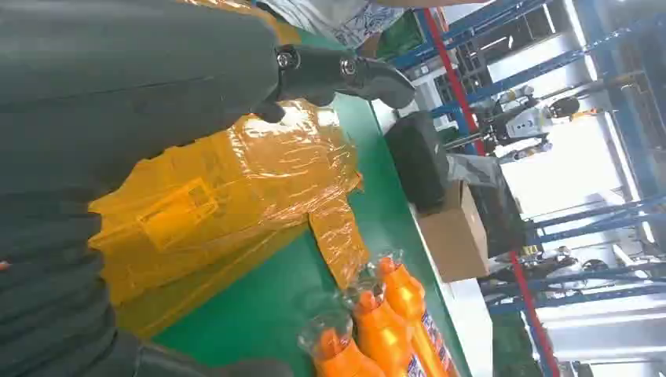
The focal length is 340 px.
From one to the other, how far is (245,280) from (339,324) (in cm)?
11.5

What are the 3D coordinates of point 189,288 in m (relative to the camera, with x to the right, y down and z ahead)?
(-0.123, 0.082, 0.277)

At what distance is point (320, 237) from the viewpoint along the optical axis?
46.5 centimetres

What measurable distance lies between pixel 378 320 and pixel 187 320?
0.840 feet

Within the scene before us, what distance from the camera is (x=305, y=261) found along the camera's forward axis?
0.428m

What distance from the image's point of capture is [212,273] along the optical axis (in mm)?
301

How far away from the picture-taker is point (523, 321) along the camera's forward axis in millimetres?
1989

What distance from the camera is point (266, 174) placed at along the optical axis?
1.329 ft

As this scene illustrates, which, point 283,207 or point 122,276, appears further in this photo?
point 283,207

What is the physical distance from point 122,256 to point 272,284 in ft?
0.530

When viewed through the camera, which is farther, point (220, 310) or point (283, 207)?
point (283, 207)

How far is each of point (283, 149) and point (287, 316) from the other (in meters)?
0.212

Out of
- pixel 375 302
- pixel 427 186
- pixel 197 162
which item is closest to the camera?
pixel 197 162

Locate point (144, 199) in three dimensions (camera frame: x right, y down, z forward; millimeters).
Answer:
(-153, 8, 263)

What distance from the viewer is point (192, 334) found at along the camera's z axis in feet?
0.874

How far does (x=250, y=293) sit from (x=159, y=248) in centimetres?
10.6

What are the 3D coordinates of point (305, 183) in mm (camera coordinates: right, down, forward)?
(-46, -10, 472)

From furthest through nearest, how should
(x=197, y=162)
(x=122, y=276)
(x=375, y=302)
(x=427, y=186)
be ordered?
(x=427, y=186), (x=375, y=302), (x=197, y=162), (x=122, y=276)

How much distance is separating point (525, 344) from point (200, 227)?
2199 millimetres

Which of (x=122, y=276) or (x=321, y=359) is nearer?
(x=122, y=276)

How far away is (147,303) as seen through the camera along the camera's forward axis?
0.801 ft

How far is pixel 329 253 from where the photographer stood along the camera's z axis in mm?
471

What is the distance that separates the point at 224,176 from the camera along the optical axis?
1.133ft
